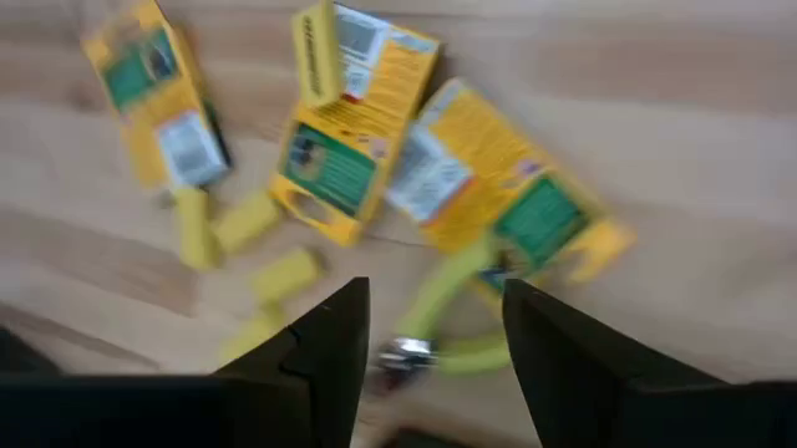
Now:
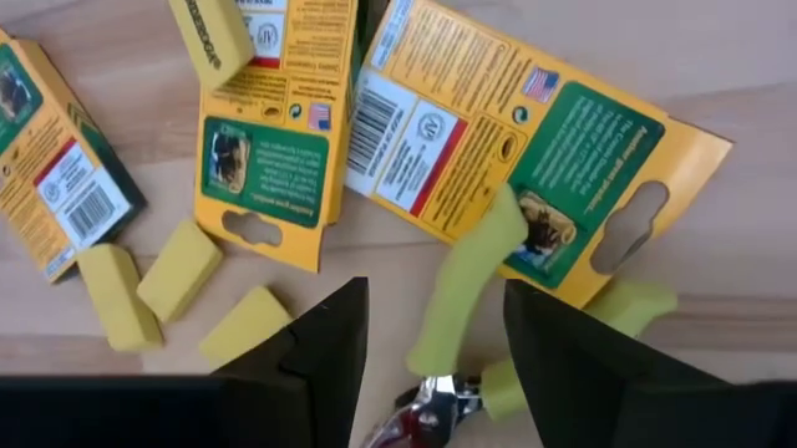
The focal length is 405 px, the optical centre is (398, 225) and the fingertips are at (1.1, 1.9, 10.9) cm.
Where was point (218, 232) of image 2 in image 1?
[283, 202]
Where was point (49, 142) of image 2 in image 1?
[175, 104]
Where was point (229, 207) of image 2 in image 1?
[296, 188]
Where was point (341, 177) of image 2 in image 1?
[383, 190]
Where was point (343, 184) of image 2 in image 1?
[381, 195]
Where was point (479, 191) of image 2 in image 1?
[472, 224]
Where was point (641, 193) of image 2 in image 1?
[573, 254]
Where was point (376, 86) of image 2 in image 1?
[420, 137]
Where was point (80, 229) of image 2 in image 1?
[180, 171]
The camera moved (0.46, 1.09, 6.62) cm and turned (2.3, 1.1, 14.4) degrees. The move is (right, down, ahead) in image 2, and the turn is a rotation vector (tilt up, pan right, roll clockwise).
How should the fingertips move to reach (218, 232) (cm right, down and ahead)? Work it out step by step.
In image 1: (283, 202)
Lens distortion: small
Corrected for the turn = (283, 202) rotated by (-2.3, -1.1, -14.4) degrees = (275, 248)
Shift in x = 275 - 218 = 57 px
Pixels from centre = 275 - 398 = -123 px
Depth = (focal length * move right - pixels from centre * move ahead) / shift = (405 * 0.46 - (-123) * 6.62) / 57 = (186.3 - (-814.26)) / 57 = 1000.56 / 57 = 17.6 cm
Right of the camera = (x - centre x) * depth / focal length = (218 - 398) * 17.6 / 405 = -7.8 cm
Down from the camera = (y - centre y) * depth / focal length = (232 - 225) * 17.6 / 405 = 0.3 cm
From the fingertips = (right, down, depth) - fingertips = (-7.8, 0.3, 17.6) - (1.1, 1.9, 10.9) = (-8.9, -1.6, 6.7) cm
Between the fingers? no
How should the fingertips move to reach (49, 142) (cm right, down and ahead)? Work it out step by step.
In image 1: (175, 104)
Lens distortion: small
Corrected for the turn = (175, 104) rotated by (-2.3, -1.1, -14.4) degrees = (145, 180)
Shift in x = 145 - 49 = 96 px
Pixels from centre = 145 - 398 = -253 px
Depth = (focal length * move right - pixels from centre * move ahead) / shift = (405 * 0.46 - (-253) * 6.62) / 96 = (186.3 - (-1674.86)) / 96 = 1861.16 / 96 = 19.4 cm
Right of the camera ~ -17.0 cm
Down from the camera ~ -4.0 cm
From the fingertips = (right, down, depth) - fingertips = (-17.0, -4.0, 19.4) - (1.1, 1.9, 10.9) = (-18.1, -5.9, 8.5) cm
Between the fingers? no
